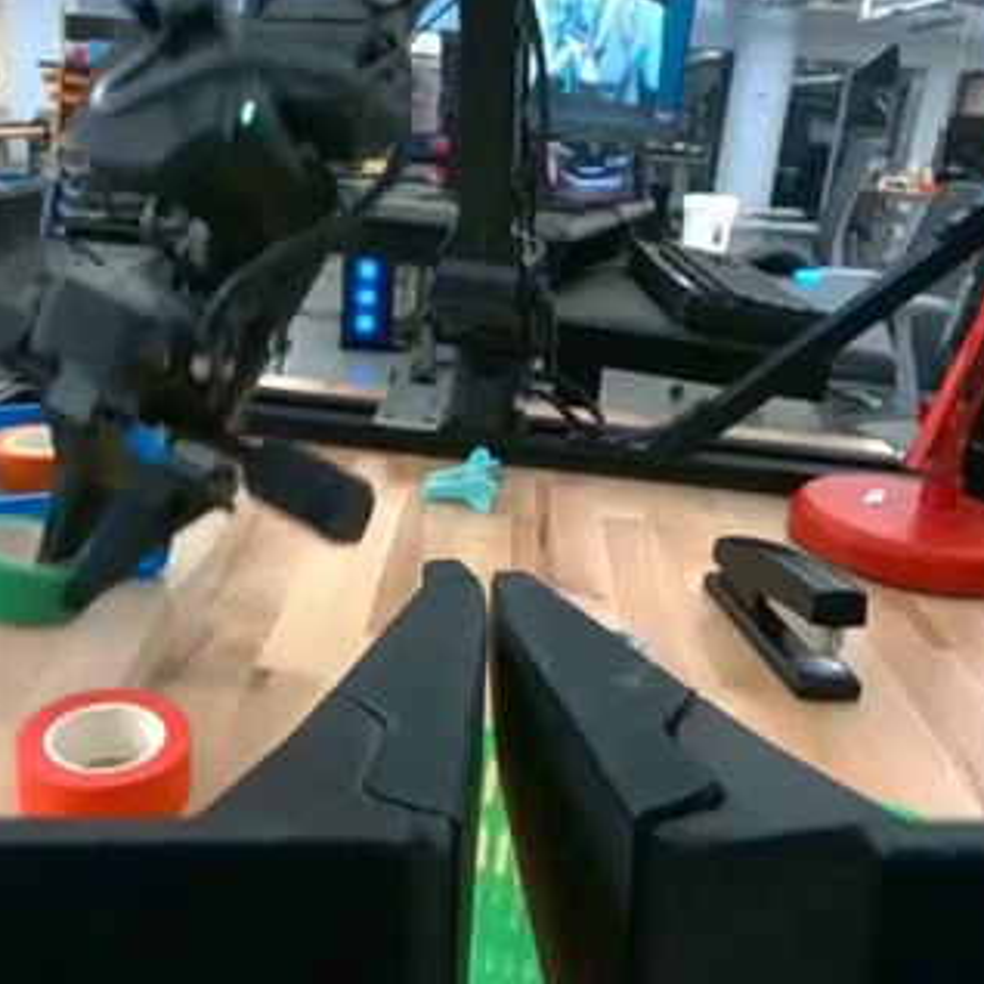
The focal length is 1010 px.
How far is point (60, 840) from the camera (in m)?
0.035
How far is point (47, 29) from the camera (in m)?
4.170
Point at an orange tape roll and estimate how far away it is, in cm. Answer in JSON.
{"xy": [109, 741], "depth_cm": 36.4}
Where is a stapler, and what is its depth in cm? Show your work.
Location: (796, 601)
Edge pixels: (756, 646), (840, 572)
Apparent size = √((840 - 756)² + (646 - 572)²) = 112 px
Physical size ≈ 5.5 cm
Depth = focal length · physical size / apparent size = 1010 · 5.5 / 112 = 49.6 cm
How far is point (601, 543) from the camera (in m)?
0.593
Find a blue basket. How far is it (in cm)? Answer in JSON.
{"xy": [20, 502], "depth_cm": 47.6}
